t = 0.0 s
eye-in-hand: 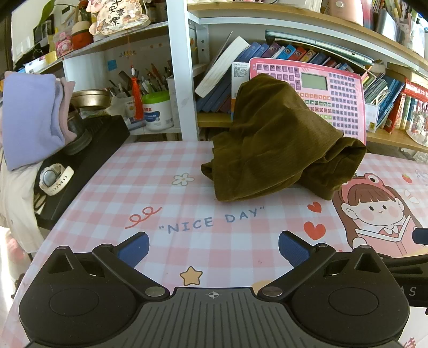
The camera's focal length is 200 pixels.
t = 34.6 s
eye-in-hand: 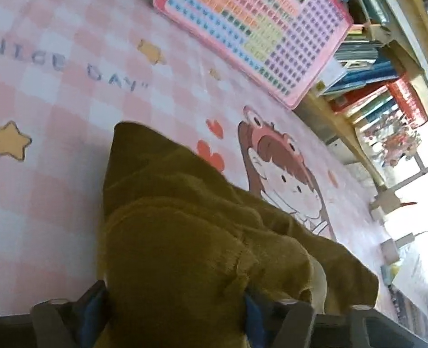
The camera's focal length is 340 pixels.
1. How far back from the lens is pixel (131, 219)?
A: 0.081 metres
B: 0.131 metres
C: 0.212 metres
B: 0.131 metres
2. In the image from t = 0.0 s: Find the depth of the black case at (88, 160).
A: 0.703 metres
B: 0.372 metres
B: 0.372 metres
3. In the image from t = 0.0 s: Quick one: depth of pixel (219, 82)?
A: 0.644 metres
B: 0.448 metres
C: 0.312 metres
B: 0.448 metres
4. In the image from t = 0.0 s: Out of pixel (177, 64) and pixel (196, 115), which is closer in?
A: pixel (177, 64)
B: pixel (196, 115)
A: pixel (177, 64)
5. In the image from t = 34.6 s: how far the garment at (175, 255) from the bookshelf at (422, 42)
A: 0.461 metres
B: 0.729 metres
B: 0.729 metres
